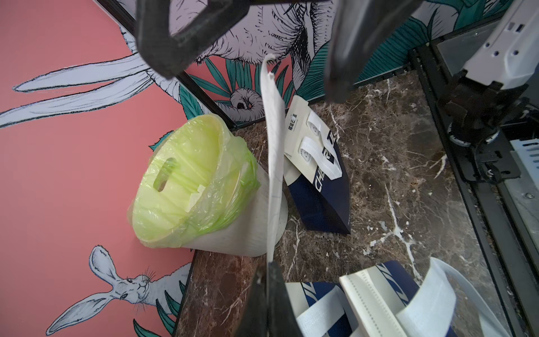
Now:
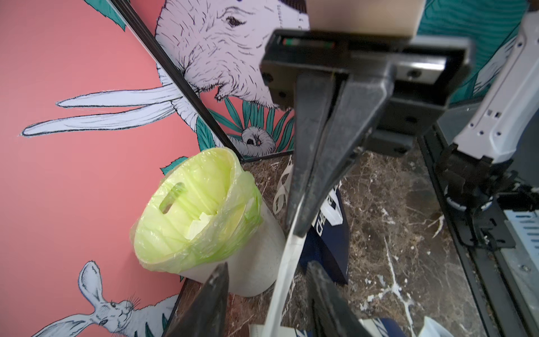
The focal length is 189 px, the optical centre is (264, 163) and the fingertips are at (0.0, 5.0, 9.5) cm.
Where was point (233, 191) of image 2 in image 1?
[224, 159]
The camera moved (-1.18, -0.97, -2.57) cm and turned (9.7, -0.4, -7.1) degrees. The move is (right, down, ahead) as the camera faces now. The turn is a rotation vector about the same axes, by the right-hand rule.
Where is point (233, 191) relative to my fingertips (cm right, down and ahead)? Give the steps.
Same point in image 1: (224, 159)
Lens distortion: small
With the camera's turn undone = (224, 159) rotated by (-9.7, 0.4, 7.1) degrees = (224, 186)
Parallax in x = 224 - 233 = -9 px, too small to triangulate
Depth ~ 33.7 cm
Right of the camera ~ -5.6 cm
Down from the camera ~ 4.7 cm
Offset = (right, down, depth) - fingertips = (-5.6, 4.7, 33.7) - (0.0, 5.0, 9.5) = (-5.6, -0.3, 24.2) cm
Between the fingers? no
